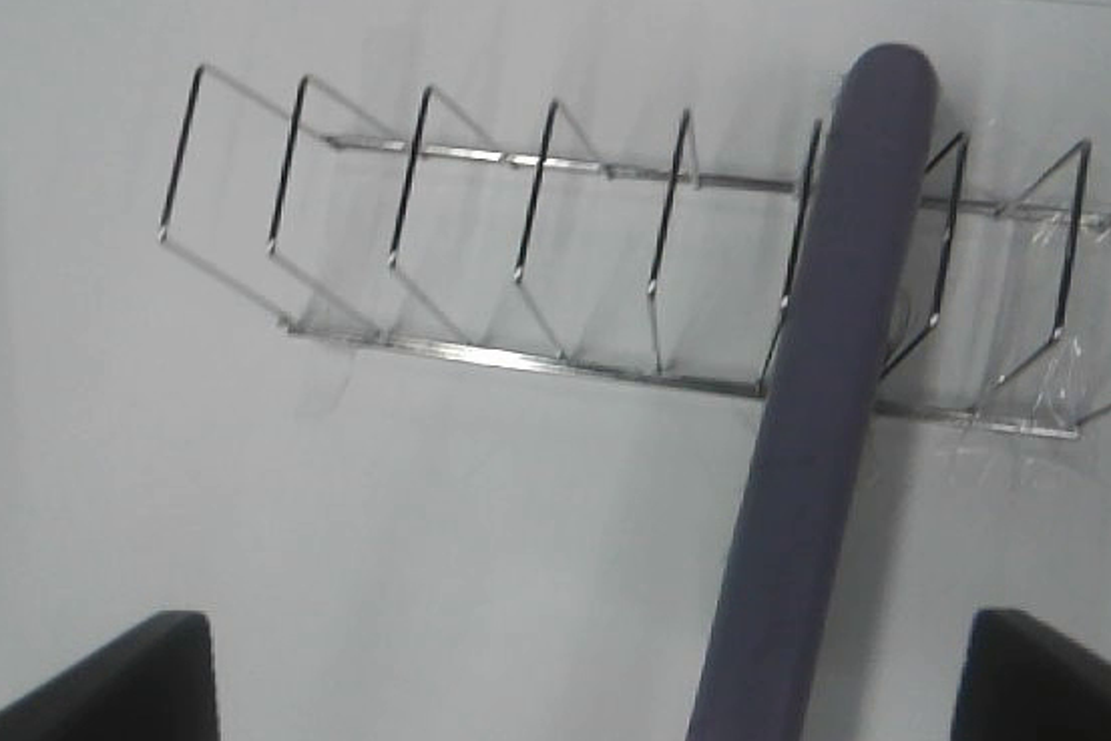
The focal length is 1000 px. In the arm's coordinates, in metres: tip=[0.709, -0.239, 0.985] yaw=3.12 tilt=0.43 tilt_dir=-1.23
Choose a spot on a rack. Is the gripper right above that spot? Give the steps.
Rack: pixel (955, 203)
Going straight down, the gripper lands at: (678, 528)
Gap right in the picture ≈ 0.100 m
Gap up in the picture ≈ 0.121 m
Picture right, in the arm's axes = (cos(yaw), sin(yaw)) = (cos(3.12), sin(3.12)) = (-1.000, 0.022)
Picture up, in the arm's axes = (-sin(yaw), cos(yaw)) = (-0.022, -1.000)
Move = gap right * picture right + gap up * picture up = 0.100 * (-1.000, 0.022) + 0.121 * (-0.022, -1.000) = (-0.103, -0.119) m
Goal = tip + move = (0.709, -0.239) + (-0.103, -0.119) = (0.606, -0.358) m
Length of the move = sqrt((-0.103)^2 + (-0.119)^2) = 0.157 m
Lined up (within 0.02 m)? 0.157 >= 0.02, so no
